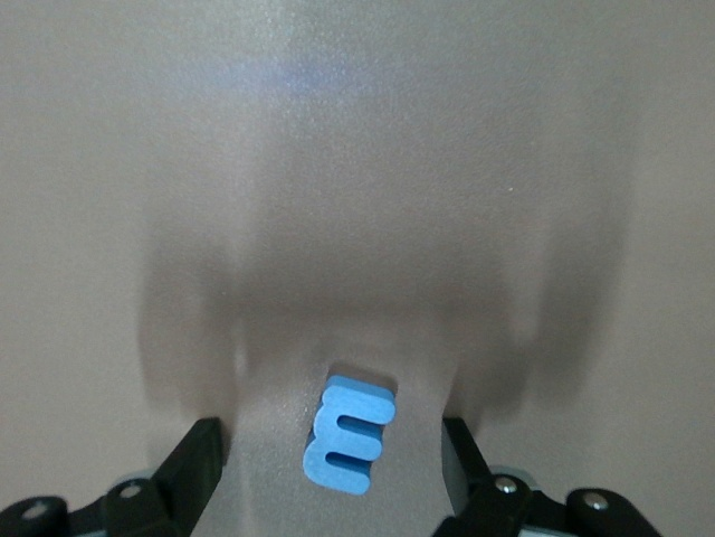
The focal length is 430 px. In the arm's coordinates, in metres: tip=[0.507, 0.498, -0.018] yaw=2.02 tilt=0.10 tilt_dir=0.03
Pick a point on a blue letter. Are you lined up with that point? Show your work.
Blue letter: pixel (349, 434)
Where the gripper would land: (331, 427)
Gap right in the picture ≈ 0.008 m
Gap up in the picture ≈ 0.013 m
Picture right, in the arm's axes = (cos(yaw), sin(yaw)) = (cos(2.02), sin(2.02)) = (-0.434, 0.901)
Picture up, in the arm's axes = (-sin(yaw), cos(yaw)) = (-0.901, -0.434)
Move = gap right * picture right + gap up * picture up = 0.008 * (-0.434, 0.901) + 0.013 * (-0.901, -0.434) = (-0.015, 0.002) m
New position = tip + move = (0.507, 0.498) + (-0.015, 0.002) = (0.492, 0.500) m
Length of the move = sqrt((-0.015)^2 + 0.002^2) = 0.015 m
Lined up (within 0.02 m)? 0.015 < 0.02, so yes
